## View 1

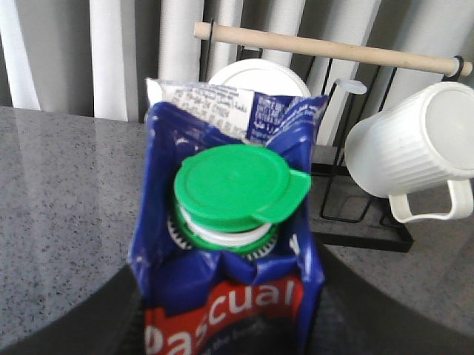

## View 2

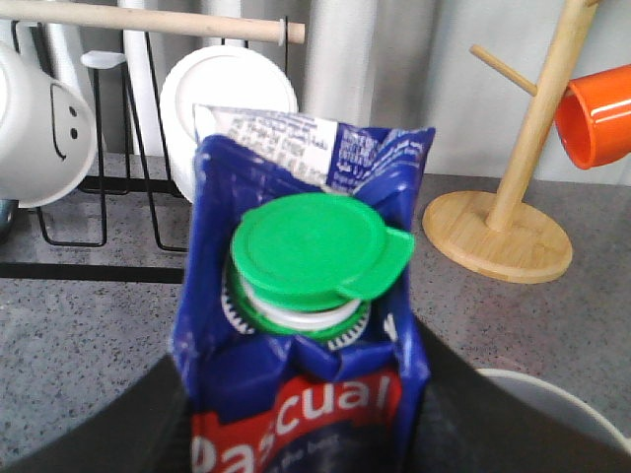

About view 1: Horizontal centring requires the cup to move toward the left.
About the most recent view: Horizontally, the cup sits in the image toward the right.
